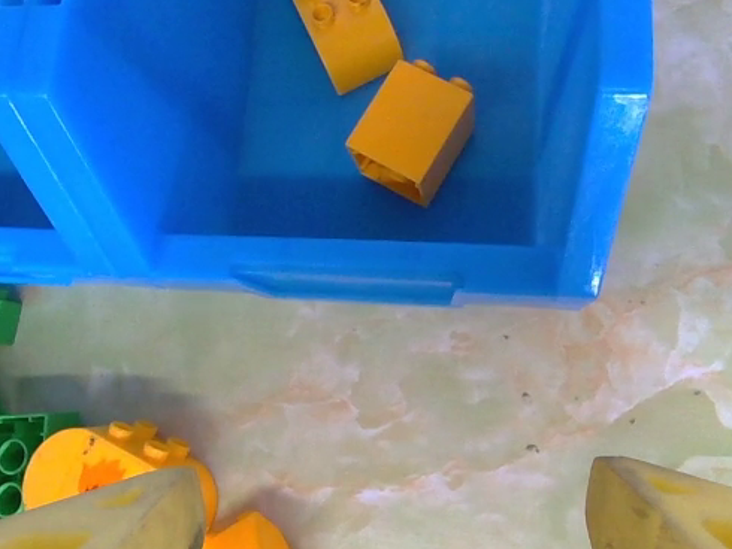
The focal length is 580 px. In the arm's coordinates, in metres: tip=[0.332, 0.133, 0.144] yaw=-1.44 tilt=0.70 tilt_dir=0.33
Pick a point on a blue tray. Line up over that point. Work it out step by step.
Blue tray: at (156, 94)
Spot straight below the gripper: (452, 443)
Gap right in the image: about -0.085 m
Gap up in the image: about 0.114 m
Image right, in the arm's axes = (cos(yaw), sin(yaw)) = (cos(-1.44), sin(-1.44)) = (0.130, -0.991)
Image up, in the arm's axes = (-sin(yaw), cos(yaw)) = (0.991, 0.130)
Move = gap right * image right + gap up * image up = -0.085 * (0.130, -0.991) + 0.114 * (0.991, 0.130) = (0.102, 0.099) m
New position = tip + move = (0.332, 0.133) + (0.102, 0.099) = (0.434, 0.232) m
Distance to move = sqrt(0.102^2 + 0.099^2) = 0.142 m
Already lined up (within 0.02 m)? 0.142 >= 0.02, so no
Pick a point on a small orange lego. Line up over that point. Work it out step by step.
Small orange lego: at (78, 460)
Spot straight below the gripper: (452, 443)
Gap right in the image: about -0.131 m
Gap up in the image: about -0.002 m
Image right, in the arm's axes = (cos(yaw), sin(yaw)) = (cos(-1.44), sin(-1.44)) = (0.130, -0.991)
Image up, in the arm's axes = (-sin(yaw), cos(yaw)) = (0.991, 0.130)
Move = gap right * image right + gap up * image up = -0.131 * (0.130, -0.991) + (-0.002) * (0.991, 0.130) = (-0.019, 0.130) m
New position = tip + move = (0.332, 0.133) + (-0.019, 0.130) = (0.313, 0.263) m
Distance to move = sqrt((-0.019)^2 + 0.130^2) = 0.131 m
Already lined up (within 0.02 m)? 0.131 >= 0.02, so no
